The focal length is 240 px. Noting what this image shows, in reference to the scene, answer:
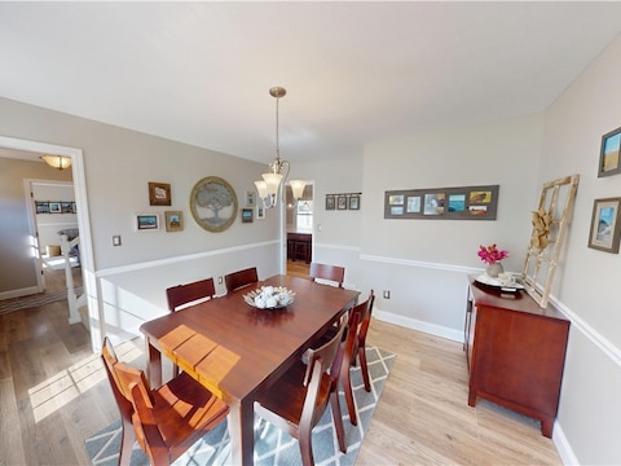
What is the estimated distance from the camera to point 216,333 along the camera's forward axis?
1440 millimetres

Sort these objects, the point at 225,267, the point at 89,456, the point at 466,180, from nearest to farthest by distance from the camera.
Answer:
the point at 89,456
the point at 466,180
the point at 225,267

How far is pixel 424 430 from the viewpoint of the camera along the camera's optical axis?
1.76m

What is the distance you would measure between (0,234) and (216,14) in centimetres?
516

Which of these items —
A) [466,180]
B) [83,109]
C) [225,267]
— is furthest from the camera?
[225,267]

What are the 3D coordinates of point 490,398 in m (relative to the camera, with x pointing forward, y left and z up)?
(1.94, -1.29, -1.22)

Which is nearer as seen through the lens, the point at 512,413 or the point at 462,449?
the point at 462,449

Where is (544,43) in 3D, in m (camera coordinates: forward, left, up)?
(1.48, -1.26, 1.05)

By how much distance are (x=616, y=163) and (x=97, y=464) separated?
127 inches

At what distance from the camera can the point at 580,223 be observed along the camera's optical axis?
166cm

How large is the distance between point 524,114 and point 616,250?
179cm

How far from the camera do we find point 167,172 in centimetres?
284

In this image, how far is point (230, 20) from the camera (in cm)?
114

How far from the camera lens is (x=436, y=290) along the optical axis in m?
3.01

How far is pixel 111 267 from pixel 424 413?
3.16 metres

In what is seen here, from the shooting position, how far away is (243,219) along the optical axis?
4.02 metres

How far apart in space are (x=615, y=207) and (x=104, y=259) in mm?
3760

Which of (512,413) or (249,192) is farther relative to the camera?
(249,192)

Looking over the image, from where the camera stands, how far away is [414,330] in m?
3.12

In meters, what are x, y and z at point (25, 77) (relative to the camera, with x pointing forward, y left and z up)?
(1.46, 1.95, 1.06)

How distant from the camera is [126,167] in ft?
8.03

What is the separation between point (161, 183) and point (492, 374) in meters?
3.64

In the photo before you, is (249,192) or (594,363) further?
(249,192)
